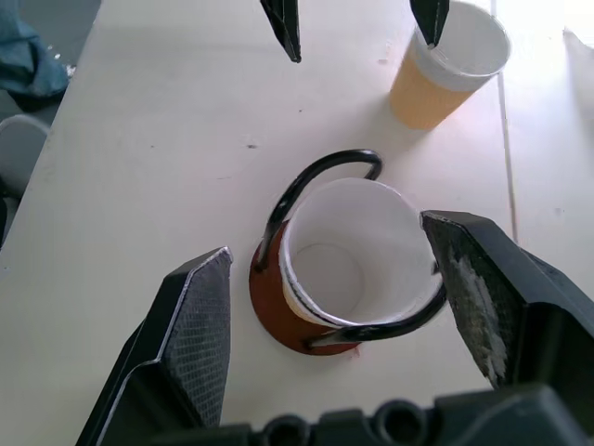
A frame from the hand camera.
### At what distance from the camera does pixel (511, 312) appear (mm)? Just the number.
63

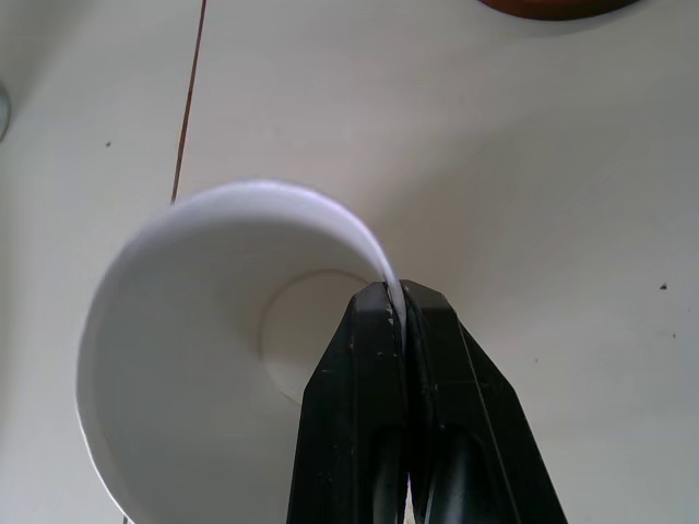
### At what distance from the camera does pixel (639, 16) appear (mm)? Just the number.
145

